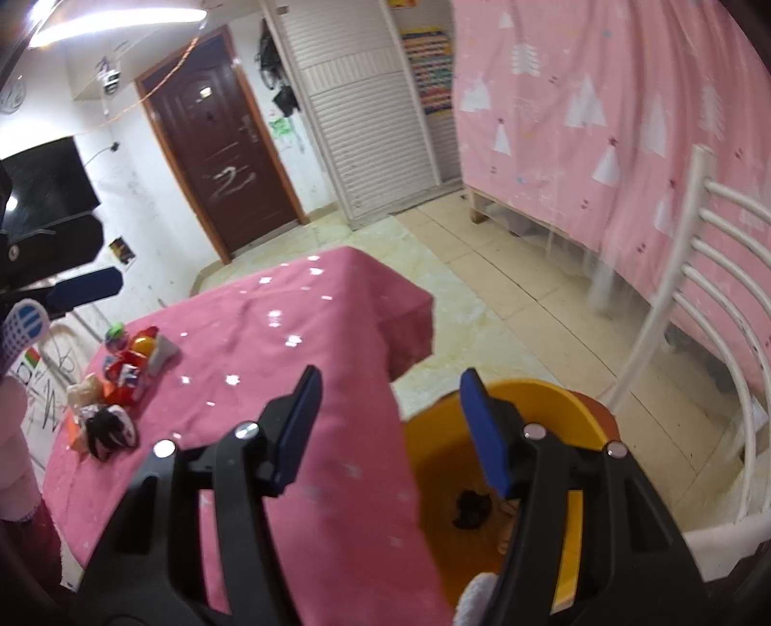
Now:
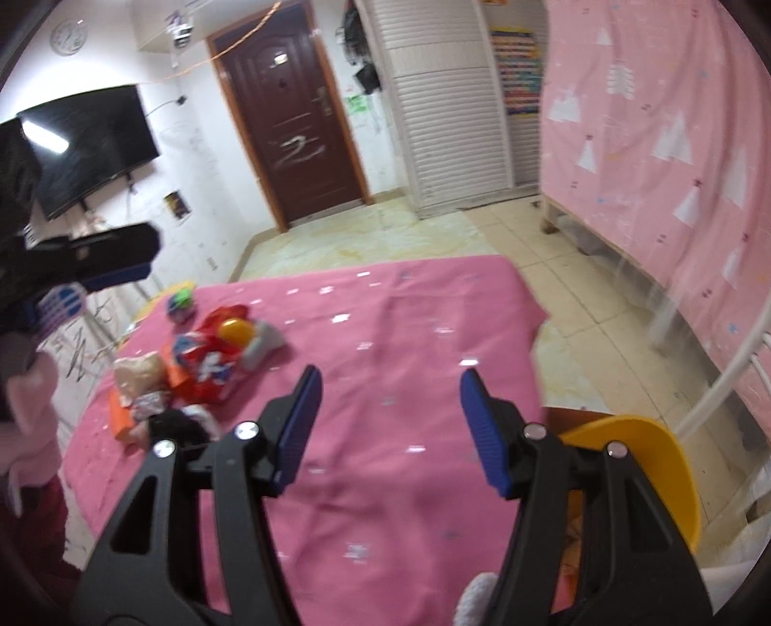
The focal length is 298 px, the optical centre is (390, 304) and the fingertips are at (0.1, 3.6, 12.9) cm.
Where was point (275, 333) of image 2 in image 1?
[169, 344]
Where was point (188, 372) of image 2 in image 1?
[114, 385]
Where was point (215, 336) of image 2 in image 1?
[128, 352]
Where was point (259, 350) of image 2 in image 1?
[159, 358]
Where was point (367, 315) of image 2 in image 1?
[231, 318]
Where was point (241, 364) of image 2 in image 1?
[147, 371]
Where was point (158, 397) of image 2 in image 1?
[96, 408]
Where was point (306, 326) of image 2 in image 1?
[193, 335]
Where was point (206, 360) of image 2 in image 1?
[122, 371]
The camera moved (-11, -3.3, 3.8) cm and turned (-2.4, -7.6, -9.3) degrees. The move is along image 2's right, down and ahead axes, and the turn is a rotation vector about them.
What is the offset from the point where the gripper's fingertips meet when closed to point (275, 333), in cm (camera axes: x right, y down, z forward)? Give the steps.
Match in image 1: (169, 344)
Lens distortion: too large to triangulate
Depth ≈ 25.5 cm
Right of the camera ≈ -10.4 cm
Down from the camera ≈ 2.7 cm
Offset = (right, down, depth) - fingertips = (-10.4, 2.7, 25.5) - (0.1, 3.6, 12.9) = (-10.5, -0.9, 12.6) cm
Between the fingers? no
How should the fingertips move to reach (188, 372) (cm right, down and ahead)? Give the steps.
Match in image 1: (114, 385)
Lens distortion: noticeable, but triangulation still works here
Corrected for the turn = (114, 385) rotated by (2.4, 7.6, 9.3) degrees = (174, 327)
Shift in y = 327 - 372 = -45 px
Pixels from centre = 327 - 304 = 23 px
Depth = (focal length · move down - pixels from centre · move ahead) / shift = (298 · (-3.3) - 23 · 3.8) / (-45) = (-983.4 - 87.4) / (-45) = -1070.8 / (-45) = 23.8 cm
Right of the camera ≈ -19.8 cm
Down from the camera ≈ 6.8 cm
Offset = (right, down, depth) - fingertips = (-19.8, 6.8, 23.8) - (0.1, 3.6, 12.9) = (-19.9, 3.2, 10.9) cm
Between the fingers? no
